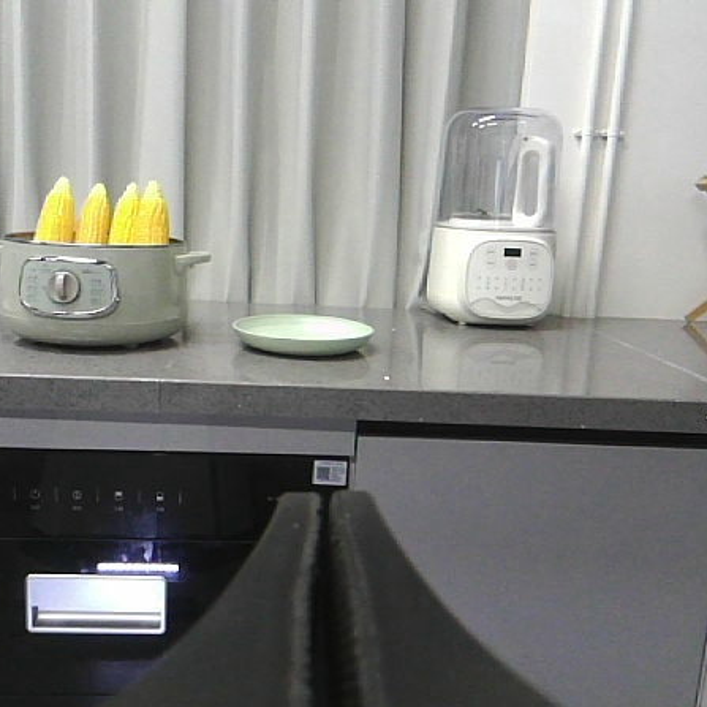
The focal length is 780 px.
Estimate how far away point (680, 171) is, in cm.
149.5
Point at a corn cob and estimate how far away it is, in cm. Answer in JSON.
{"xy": [56, 225], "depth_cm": 108.6}
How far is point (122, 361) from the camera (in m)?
0.956
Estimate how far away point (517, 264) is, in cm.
129.9
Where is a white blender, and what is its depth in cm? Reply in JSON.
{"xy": [492, 238], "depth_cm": 129.1}
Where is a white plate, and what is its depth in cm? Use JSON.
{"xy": [250, 328], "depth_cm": 112.0}
